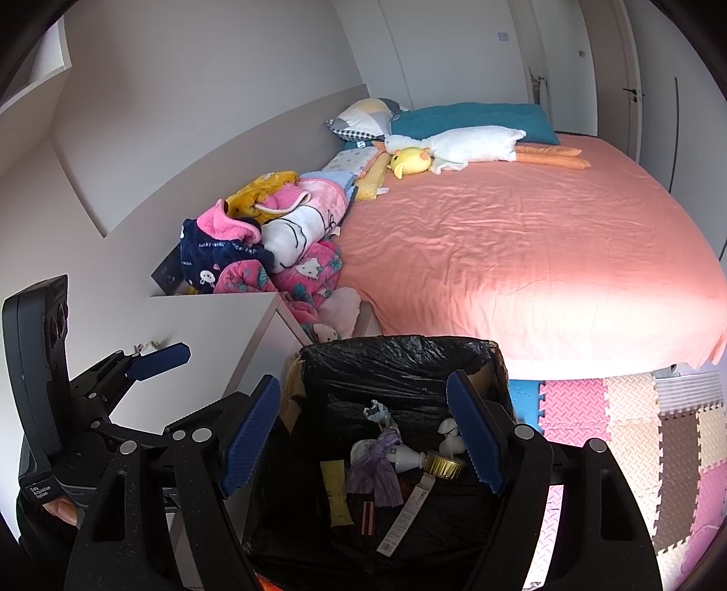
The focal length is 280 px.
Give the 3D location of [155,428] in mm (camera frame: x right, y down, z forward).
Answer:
(-313, 184, 302)

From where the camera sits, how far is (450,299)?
738 millimetres

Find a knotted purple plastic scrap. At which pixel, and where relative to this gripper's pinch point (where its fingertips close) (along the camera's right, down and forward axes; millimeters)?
(377, 473), offset (23, 253, 293)

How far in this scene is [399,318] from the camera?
81.1cm

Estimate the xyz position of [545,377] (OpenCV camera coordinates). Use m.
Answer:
(0.624, 0.246, 0.794)

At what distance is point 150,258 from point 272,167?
706mm

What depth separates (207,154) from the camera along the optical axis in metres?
0.755

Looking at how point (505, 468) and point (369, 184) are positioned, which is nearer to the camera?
point (505, 468)

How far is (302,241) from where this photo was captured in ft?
2.673

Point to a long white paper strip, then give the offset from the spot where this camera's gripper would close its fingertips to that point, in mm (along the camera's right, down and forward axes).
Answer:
[405,514], offset (69, 316, 244)

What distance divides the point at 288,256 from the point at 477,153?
106.1 centimetres

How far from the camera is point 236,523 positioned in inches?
11.54

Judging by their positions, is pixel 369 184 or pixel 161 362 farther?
pixel 369 184

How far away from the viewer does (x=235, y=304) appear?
0.441m

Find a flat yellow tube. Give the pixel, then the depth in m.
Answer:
(336, 491), 0.426 m

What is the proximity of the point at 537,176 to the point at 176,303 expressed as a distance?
4.614 feet

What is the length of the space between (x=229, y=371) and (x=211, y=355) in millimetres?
60

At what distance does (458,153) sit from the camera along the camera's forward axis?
1.179m

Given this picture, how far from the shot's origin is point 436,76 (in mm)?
1873

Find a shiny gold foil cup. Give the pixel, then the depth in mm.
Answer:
(445, 464), 386 mm

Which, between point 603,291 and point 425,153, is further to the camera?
point 425,153
